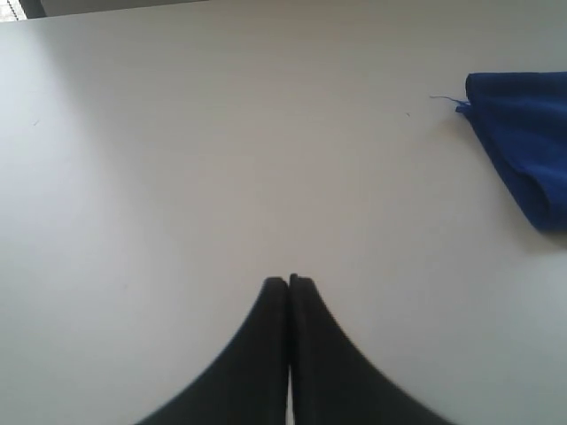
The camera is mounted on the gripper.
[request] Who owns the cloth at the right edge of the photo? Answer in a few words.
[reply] Can't tell from the photo
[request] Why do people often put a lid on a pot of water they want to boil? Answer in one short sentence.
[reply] The lid traps heat, so the water boils sooner.
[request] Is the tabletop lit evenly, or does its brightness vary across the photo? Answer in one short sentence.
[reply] Its brightness varies, with soft, paler and darker areas across the surface.
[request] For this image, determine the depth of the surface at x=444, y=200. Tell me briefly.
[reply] Roughly 309 millimetres from the viewpoint.
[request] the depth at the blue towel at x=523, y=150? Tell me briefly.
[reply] Approximately 327 millimetres.
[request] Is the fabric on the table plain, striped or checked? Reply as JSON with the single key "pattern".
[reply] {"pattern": "plain"}
